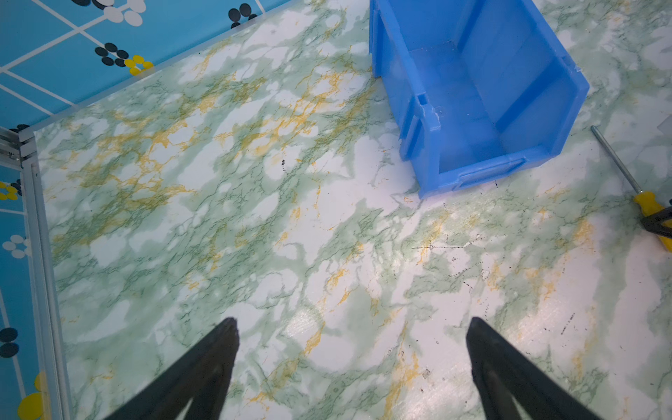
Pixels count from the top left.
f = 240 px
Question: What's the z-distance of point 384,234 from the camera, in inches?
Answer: 11.7 in

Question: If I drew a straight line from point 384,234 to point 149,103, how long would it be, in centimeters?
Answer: 40.7 cm

